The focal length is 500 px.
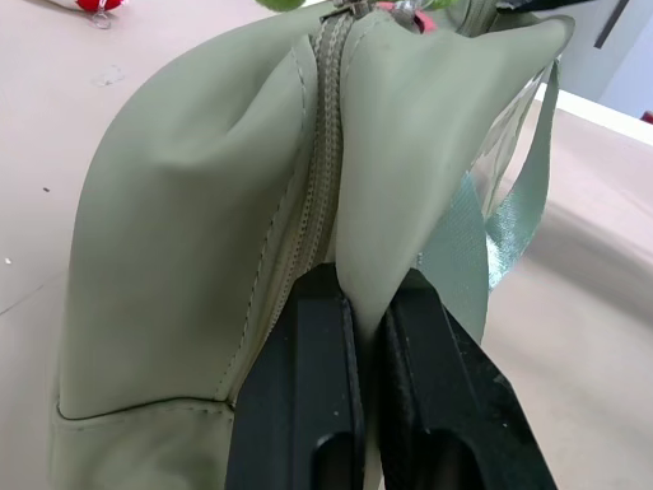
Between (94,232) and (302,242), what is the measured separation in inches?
1.55

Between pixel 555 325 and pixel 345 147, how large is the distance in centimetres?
25.4

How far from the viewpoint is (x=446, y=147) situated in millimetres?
79

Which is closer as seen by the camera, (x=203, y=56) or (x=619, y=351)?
(x=203, y=56)

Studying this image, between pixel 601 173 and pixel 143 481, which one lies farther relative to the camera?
pixel 601 173

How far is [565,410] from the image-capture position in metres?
0.246

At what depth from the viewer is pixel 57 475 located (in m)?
0.121

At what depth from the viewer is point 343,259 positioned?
8.0 centimetres

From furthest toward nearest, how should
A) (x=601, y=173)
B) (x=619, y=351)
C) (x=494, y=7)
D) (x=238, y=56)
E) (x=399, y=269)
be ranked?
(x=601, y=173), (x=619, y=351), (x=494, y=7), (x=238, y=56), (x=399, y=269)

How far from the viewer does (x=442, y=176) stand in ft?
0.249

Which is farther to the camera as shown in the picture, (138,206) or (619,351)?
(619,351)

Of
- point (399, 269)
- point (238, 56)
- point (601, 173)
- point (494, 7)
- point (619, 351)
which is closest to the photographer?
point (399, 269)

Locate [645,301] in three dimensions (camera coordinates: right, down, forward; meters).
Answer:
(0.216, 0.038, 0.342)

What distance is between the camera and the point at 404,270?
7.4 cm

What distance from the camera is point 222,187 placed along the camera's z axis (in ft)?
0.301

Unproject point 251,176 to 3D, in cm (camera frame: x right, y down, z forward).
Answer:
(-1.4, -1.3, 9.2)

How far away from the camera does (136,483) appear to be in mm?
117

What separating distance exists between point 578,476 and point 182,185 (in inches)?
8.56

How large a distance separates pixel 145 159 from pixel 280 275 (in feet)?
0.111

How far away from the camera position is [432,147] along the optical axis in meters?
0.078

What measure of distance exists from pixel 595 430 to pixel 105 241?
0.797 ft

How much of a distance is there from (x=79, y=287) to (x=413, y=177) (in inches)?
2.64

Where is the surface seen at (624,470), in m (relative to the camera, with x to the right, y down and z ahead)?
(0.134, 0.102, 0.227)
